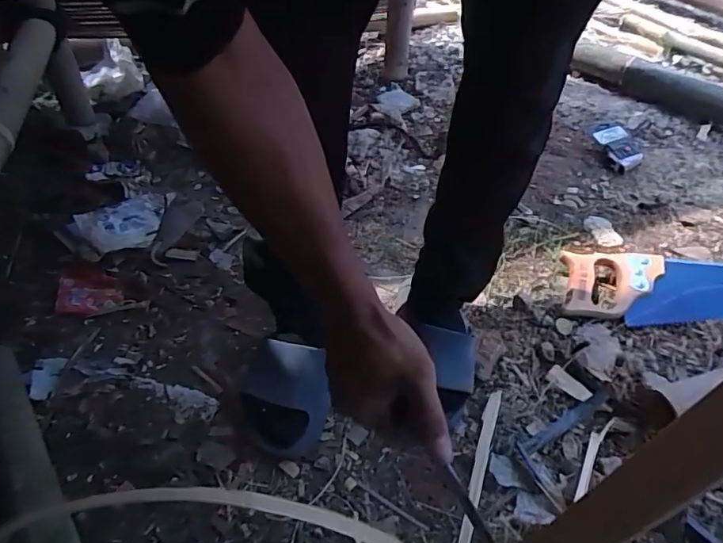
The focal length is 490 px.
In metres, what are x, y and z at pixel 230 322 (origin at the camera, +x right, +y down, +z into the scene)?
(-0.225, 0.086, 0.830)

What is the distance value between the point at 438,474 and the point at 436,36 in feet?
4.64

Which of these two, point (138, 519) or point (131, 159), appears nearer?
point (138, 519)

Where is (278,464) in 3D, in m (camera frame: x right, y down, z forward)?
(-0.114, 0.260, 0.666)

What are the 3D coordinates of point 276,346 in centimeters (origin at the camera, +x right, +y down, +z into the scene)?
(-11.8, 10.3, 67.4)

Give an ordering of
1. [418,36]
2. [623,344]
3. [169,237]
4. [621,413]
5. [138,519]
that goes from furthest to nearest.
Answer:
1. [418,36]
2. [169,237]
3. [623,344]
4. [621,413]
5. [138,519]

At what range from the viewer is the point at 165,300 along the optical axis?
0.86 meters

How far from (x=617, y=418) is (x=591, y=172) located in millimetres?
598

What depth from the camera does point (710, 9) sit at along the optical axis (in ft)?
5.48

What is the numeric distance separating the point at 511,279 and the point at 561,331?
0.406 feet

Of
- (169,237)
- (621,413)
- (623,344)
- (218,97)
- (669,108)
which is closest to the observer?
(218,97)

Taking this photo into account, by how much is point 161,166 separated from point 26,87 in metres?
0.38

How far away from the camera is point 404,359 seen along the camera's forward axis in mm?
388

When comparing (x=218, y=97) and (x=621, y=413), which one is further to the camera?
(x=621, y=413)

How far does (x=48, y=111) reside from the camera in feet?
4.07

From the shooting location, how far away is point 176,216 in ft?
3.22

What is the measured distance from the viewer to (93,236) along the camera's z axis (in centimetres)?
87.0

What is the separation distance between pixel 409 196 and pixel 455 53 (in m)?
0.68

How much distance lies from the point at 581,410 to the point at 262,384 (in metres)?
0.45

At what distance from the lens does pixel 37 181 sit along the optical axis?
1.07 m

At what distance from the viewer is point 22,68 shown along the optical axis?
798mm

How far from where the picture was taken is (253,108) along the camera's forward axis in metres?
0.32

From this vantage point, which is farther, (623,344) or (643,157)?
(643,157)
